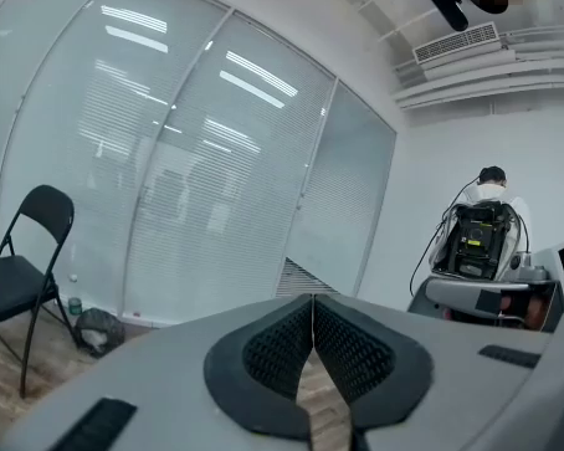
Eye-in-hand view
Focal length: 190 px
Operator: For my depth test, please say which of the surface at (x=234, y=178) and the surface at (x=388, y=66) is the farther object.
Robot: The surface at (x=388, y=66).
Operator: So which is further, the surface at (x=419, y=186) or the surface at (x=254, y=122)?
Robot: The surface at (x=419, y=186).
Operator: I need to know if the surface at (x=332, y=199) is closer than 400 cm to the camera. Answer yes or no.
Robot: Yes.
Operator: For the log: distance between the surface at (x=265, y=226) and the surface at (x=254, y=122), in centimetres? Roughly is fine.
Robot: 77 cm.
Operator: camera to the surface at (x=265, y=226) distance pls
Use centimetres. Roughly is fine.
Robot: 142 cm.
